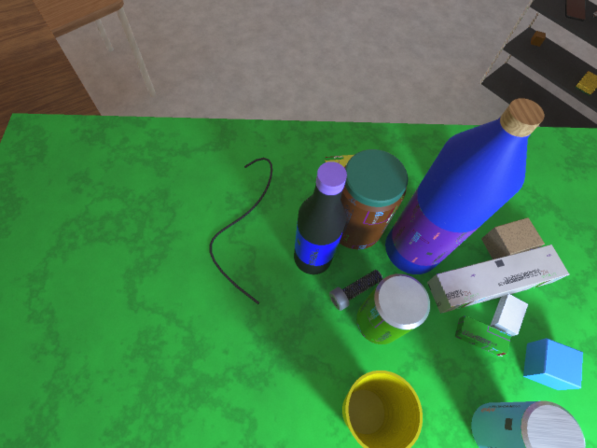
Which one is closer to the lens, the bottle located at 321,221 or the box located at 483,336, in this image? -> That's the bottle.
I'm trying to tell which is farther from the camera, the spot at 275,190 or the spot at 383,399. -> Farther: the spot at 275,190
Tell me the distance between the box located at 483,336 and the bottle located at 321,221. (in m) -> It's about 0.297 metres.
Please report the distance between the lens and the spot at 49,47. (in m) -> It's roughly 0.869 metres from the lens.
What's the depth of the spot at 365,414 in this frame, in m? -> Close to 0.500 metres.
